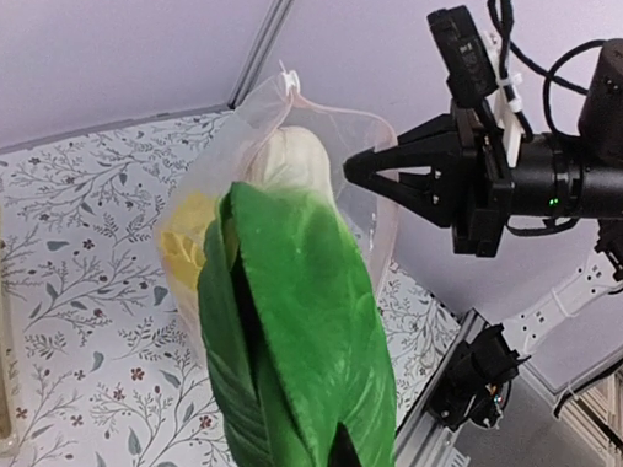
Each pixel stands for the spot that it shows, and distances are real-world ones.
[INFO] est. distance the spot at (441, 208) to the spot at (483, 344): 16 in
[INFO] true distance the spot at (121, 189) to the spot at (193, 435): 16 in
[INFO] the spot at (444, 178) depth: 10 in
[INFO] the spot at (193, 435) or the spot at (510, 191) in front: The spot at (510, 191)
[INFO] range to the spot at (121, 189): 25 in
[INFO] spatial distance the spot at (58, 412) to the spot at (444, 178): 17 in
